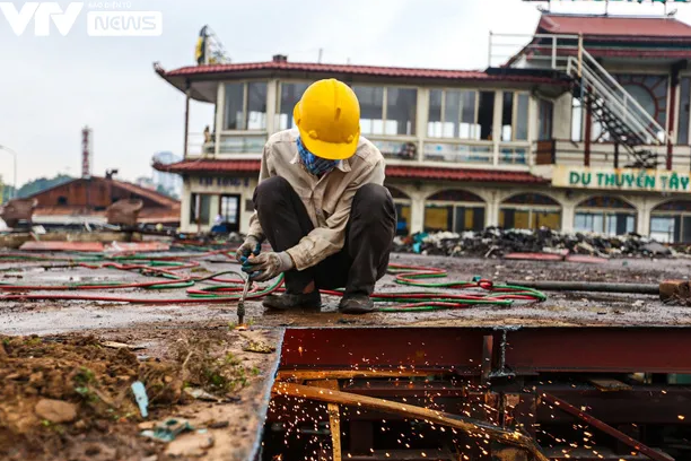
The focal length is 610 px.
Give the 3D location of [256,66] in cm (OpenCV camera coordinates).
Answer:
(-265, -490, 1821)

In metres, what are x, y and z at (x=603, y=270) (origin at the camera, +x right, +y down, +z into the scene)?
(3.60, 0.56, 8.54)

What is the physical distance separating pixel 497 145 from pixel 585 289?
1395 centimetres

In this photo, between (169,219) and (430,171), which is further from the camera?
(169,219)

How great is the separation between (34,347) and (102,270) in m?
4.96

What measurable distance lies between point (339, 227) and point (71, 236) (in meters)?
11.6

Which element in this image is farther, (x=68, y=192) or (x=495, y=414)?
(x=68, y=192)

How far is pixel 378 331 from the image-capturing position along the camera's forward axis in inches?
114

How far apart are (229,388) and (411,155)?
17050mm

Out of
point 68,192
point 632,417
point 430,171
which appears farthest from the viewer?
point 68,192

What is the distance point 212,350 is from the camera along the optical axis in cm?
233

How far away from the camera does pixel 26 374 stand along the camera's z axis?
1.71 metres

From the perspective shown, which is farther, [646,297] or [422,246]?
[422,246]

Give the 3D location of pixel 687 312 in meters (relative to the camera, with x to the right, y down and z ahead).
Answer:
(2.22, 0.53, 3.99)

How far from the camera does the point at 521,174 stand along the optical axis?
1841 cm

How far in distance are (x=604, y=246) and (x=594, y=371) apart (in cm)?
1219

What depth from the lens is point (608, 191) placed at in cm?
1850

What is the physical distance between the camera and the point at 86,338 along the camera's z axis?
7.71ft

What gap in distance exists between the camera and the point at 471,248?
1314cm

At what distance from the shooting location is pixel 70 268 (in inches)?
275

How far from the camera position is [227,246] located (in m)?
13.8

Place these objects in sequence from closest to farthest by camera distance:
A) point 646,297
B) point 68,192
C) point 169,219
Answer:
point 646,297 → point 169,219 → point 68,192

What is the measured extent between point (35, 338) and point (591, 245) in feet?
44.6
